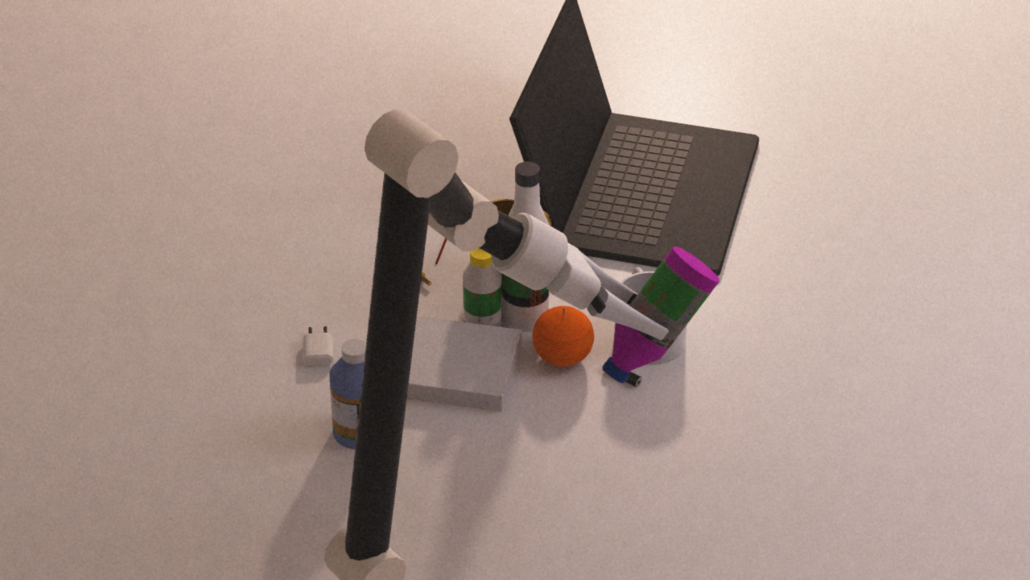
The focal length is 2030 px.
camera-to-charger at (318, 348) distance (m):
2.51
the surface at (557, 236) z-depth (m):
2.11
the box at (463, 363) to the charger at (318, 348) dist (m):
0.18
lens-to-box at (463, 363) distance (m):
2.48
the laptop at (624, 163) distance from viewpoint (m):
2.84
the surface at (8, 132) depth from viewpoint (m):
2.91
